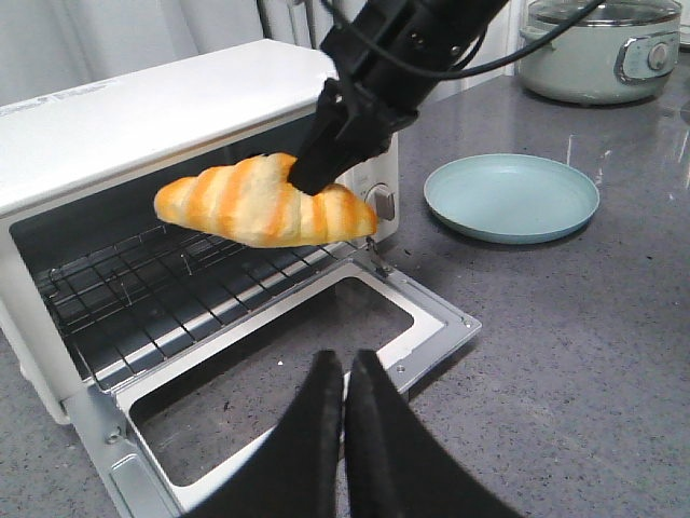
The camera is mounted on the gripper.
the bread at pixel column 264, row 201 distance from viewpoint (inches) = 14.4
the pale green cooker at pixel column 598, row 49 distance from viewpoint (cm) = 82.7
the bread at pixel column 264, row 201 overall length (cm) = 15.3
